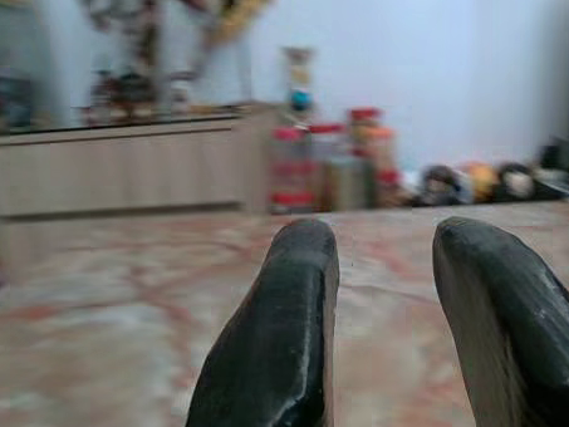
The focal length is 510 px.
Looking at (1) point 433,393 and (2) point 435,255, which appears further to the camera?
(1) point 433,393

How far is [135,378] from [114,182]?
0.69 m

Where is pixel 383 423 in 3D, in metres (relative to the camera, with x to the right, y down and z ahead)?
(0.070, 0.147, 0.354)

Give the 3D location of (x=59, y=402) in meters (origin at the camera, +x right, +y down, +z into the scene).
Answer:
(-0.179, 0.151, 0.429)

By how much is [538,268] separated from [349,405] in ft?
1.10

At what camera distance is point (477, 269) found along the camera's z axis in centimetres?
7.6

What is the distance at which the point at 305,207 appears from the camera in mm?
1269

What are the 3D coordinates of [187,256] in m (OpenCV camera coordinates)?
(-0.143, 0.065, 0.780)

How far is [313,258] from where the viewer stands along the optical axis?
80mm

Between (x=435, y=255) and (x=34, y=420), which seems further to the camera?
(x=34, y=420)

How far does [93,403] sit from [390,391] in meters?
0.23

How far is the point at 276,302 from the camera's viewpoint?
0.224ft

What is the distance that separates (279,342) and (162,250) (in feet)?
2.57

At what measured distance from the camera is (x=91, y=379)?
0.46m

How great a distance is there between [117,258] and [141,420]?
0.45 m

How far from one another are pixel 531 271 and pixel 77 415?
41.8cm

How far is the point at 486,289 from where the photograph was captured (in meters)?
0.07

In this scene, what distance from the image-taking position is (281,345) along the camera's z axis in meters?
0.06

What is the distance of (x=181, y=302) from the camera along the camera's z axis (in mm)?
593

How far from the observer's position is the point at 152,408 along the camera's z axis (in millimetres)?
406
